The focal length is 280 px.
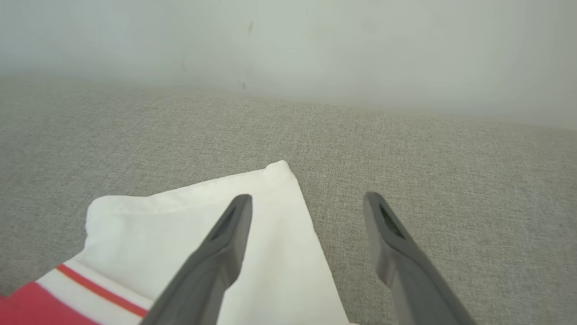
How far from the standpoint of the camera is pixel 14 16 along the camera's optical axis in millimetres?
458

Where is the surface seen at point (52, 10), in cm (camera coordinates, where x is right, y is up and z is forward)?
(-32.8, 21.1, 43.4)

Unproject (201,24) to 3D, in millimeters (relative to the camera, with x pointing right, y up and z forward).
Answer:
(-111, 176, 395)

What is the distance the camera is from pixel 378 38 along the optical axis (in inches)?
13.59

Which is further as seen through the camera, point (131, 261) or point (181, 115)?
point (181, 115)

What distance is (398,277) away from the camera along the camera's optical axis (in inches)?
2.80

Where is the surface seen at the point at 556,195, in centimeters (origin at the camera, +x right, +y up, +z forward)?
(18.9, -2.2, 17.7)

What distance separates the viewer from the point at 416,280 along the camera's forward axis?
0.221 feet

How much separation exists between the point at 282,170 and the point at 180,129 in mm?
105

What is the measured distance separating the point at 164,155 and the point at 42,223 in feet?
0.29

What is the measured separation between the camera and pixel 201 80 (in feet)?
1.50

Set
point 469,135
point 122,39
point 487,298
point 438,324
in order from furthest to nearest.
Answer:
1. point 122,39
2. point 469,135
3. point 487,298
4. point 438,324

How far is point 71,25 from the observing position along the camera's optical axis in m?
0.45

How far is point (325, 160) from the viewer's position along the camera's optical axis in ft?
0.71

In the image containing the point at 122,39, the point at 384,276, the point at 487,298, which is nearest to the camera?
the point at 384,276

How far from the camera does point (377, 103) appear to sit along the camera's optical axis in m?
0.41

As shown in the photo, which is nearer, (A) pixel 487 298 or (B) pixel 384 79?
(A) pixel 487 298

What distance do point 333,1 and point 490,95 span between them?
232 millimetres

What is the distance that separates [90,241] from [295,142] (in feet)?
0.50

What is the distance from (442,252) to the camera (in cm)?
15.5

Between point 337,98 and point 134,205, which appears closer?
point 134,205

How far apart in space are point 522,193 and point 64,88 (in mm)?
437

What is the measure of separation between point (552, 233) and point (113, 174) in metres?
0.31
